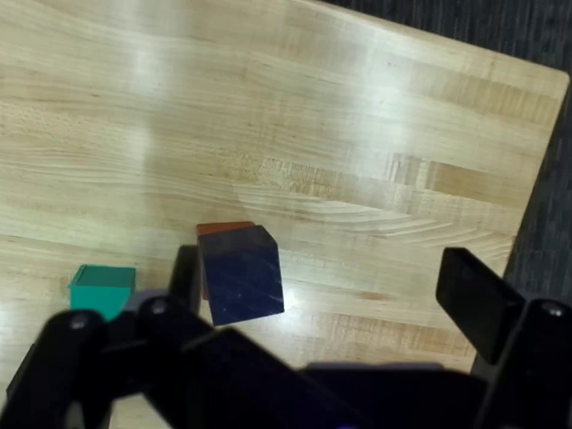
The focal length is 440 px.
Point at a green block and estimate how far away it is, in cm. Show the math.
Position in the image: (100, 286)
Edges: (70, 290), (129, 294)
Span in pixels = sqrt((129 - 70)**2 + (294 - 290)**2) = 59 px
Physical span ~ 4.4 cm
Depth = focal length * physical span / span in pixels = 440 * 4.4 / 59 = 32.8 cm
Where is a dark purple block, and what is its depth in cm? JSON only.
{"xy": [238, 251], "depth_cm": 29.0}
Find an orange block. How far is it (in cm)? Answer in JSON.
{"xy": [207, 228], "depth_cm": 36.7}
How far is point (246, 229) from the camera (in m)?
0.342
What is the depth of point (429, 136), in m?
0.391
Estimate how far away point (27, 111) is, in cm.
33.8
